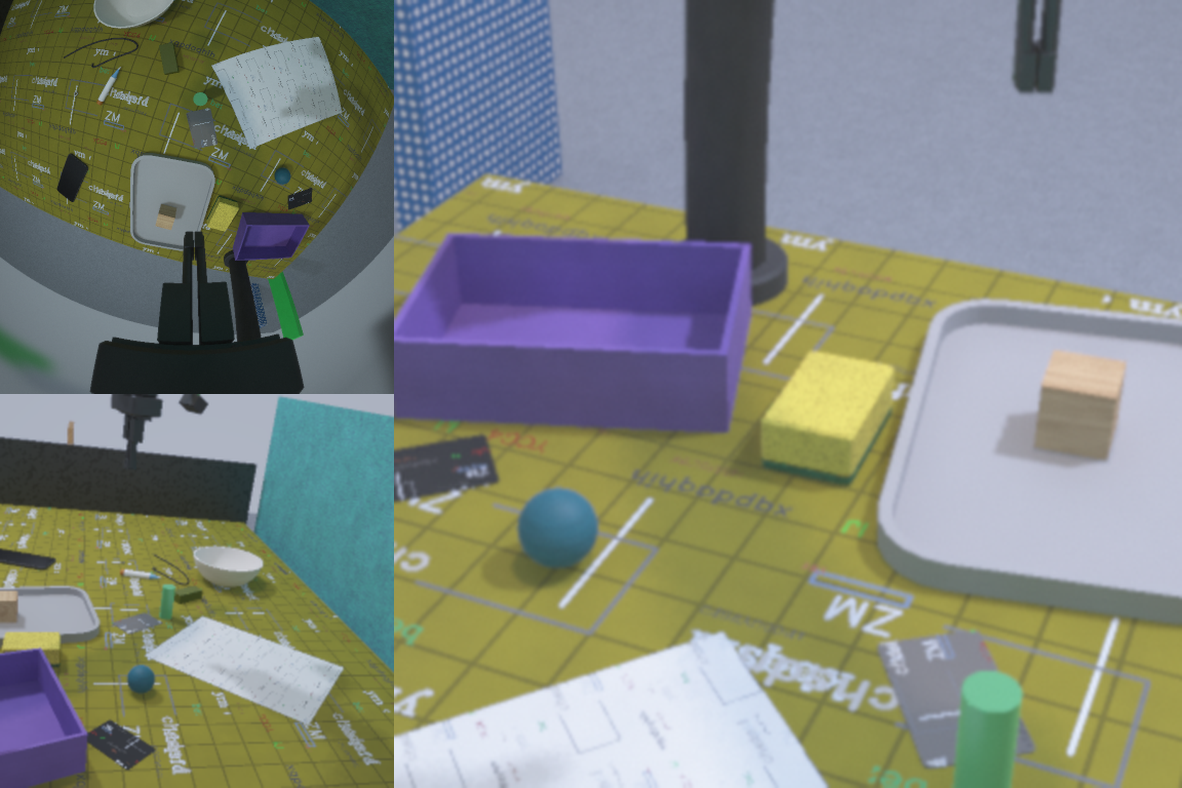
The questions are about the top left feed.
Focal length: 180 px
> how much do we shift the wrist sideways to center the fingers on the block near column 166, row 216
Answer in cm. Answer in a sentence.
The side-to-side move that centers the gripper on the block near column 166, row 216 is 6.7 cm to the left.
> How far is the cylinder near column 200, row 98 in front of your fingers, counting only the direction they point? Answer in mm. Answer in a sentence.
The forward offset of the cylinder near column 200, row 98 from the gripper's fingertips along the gripper's axis is 226 mm.
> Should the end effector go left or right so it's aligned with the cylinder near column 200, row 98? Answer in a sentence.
Compared with the jaws, the cylinder near column 200, row 98 is off to the right.
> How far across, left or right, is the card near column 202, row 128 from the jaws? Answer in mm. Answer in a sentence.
Lining my fingers up with the card near column 202, row 128 takes a sideways move of 22 mm to the right.
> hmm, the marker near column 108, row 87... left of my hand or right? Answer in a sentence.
To grasp the marker near column 108, row 87, the jaws have to slide left.
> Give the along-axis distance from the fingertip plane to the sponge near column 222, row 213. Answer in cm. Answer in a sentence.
Measured along the approach axis, the fingertips are short of the sponge near column 222, row 213 by 25.9 cm.
